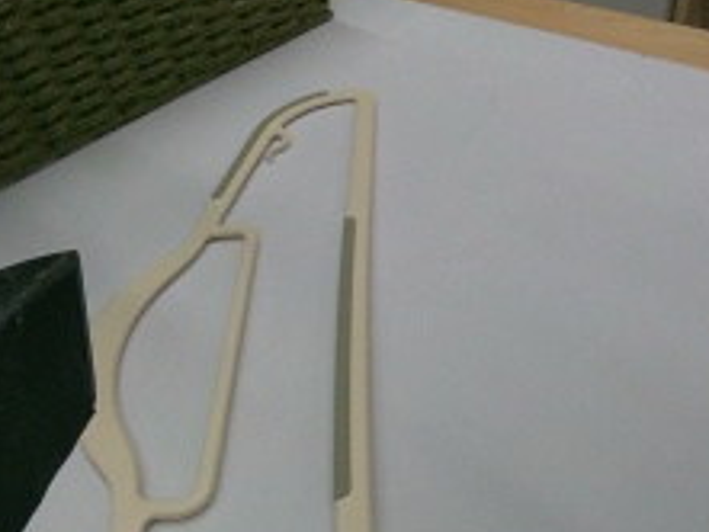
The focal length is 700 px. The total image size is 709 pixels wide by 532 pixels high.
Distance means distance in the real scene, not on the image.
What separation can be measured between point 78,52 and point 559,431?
33.5 centimetres

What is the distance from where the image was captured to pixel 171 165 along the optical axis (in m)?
0.405

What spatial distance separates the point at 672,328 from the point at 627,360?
25 millimetres

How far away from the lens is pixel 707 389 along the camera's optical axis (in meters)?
0.253

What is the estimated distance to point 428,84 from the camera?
43.9 cm

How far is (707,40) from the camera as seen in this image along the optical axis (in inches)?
18.81

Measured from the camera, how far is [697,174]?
34.3 cm

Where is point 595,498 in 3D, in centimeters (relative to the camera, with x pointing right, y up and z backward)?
(7.7, -7.5, -22.8)

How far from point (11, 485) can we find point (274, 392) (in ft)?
0.668

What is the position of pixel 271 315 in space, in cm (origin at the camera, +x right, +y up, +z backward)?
(-3.6, -2.1, -30.6)

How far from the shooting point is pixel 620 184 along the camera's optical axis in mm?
345

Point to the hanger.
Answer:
(357, 331)

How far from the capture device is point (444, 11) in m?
0.524

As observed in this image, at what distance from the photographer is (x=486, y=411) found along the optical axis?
0.257 metres

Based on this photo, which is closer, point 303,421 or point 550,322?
point 303,421

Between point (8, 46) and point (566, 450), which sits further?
point (8, 46)

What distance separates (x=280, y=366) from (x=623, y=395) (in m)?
0.131
